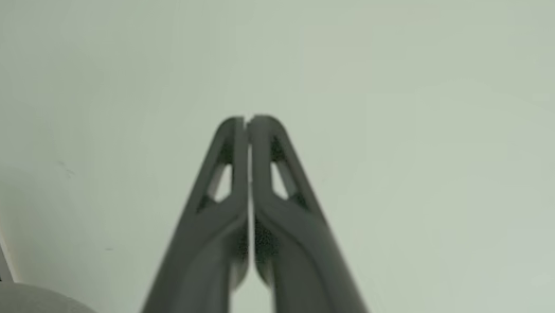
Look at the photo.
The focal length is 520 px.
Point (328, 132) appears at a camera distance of 76 centimeters.
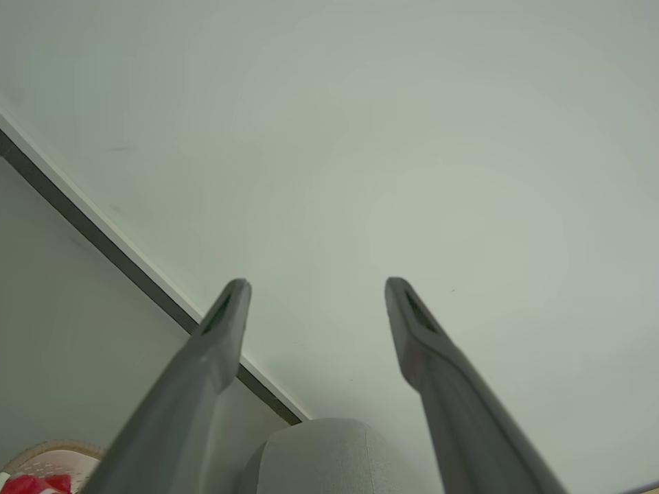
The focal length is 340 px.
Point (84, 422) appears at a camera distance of 49 centimeters.
